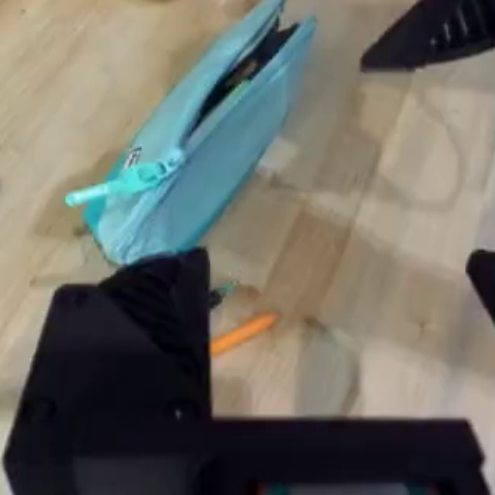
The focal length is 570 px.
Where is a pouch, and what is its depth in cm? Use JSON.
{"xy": [209, 131], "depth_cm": 35.6}
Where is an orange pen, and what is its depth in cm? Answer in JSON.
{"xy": [242, 335], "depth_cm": 39.6}
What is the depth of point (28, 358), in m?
0.38
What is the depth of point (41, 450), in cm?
10.0
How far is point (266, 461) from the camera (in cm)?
9.1
